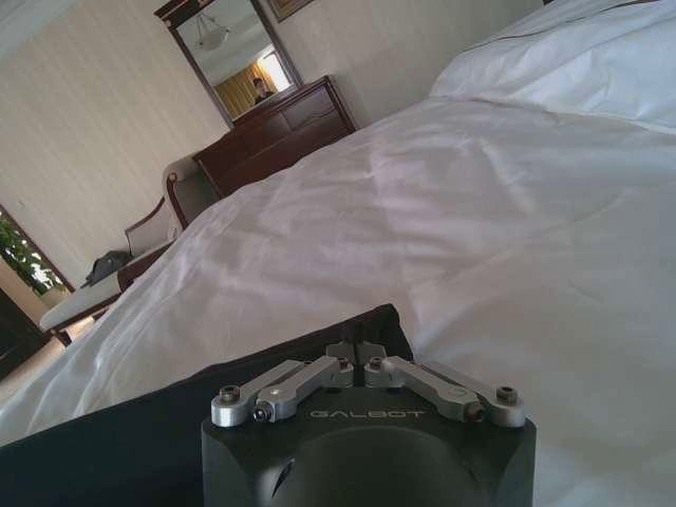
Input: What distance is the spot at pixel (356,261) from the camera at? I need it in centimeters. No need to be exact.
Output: 48 centimeters
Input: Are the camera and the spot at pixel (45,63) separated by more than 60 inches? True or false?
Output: true
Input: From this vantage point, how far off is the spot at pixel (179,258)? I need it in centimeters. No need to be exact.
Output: 100 centimeters
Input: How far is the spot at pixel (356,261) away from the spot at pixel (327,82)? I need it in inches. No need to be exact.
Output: 103 inches
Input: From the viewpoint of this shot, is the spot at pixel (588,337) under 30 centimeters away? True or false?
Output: true
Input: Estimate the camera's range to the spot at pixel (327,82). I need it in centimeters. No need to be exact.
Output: 280 centimeters
